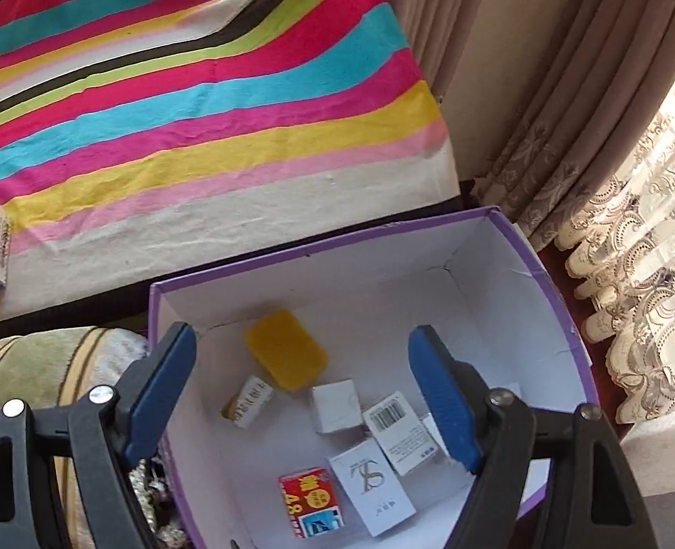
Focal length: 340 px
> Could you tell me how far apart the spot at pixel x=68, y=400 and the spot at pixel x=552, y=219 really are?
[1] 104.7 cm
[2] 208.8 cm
1
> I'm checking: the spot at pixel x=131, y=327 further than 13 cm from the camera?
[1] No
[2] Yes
2
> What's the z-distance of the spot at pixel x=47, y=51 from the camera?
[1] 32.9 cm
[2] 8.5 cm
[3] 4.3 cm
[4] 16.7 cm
1
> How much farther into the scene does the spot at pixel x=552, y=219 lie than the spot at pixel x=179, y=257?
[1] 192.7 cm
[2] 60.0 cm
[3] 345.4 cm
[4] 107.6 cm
2
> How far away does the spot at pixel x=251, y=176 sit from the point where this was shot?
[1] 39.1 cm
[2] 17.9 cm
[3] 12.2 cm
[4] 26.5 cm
4
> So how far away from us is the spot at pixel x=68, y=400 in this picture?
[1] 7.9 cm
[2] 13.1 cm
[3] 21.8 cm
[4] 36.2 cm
2
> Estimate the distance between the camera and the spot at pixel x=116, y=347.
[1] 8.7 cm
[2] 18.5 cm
2
